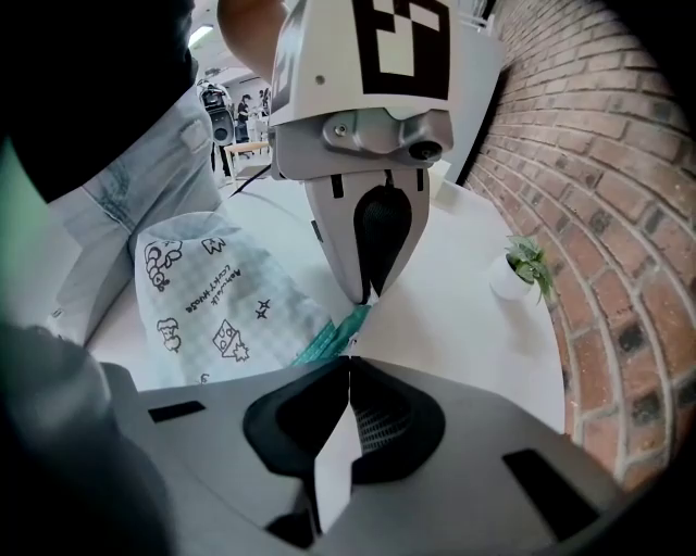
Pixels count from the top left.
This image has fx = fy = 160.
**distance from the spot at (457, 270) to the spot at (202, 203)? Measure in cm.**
About 40.2 centimeters

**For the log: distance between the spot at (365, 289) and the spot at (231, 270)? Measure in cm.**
About 10.9 centimeters

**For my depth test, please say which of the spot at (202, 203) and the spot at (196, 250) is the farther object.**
The spot at (202, 203)

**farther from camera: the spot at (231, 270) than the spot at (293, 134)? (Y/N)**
Y

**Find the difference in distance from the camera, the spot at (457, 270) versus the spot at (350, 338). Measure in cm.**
About 7.3 centimeters

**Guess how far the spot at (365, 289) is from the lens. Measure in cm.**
About 13.4 centimeters

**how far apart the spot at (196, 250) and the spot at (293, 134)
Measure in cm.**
About 11.1 centimeters

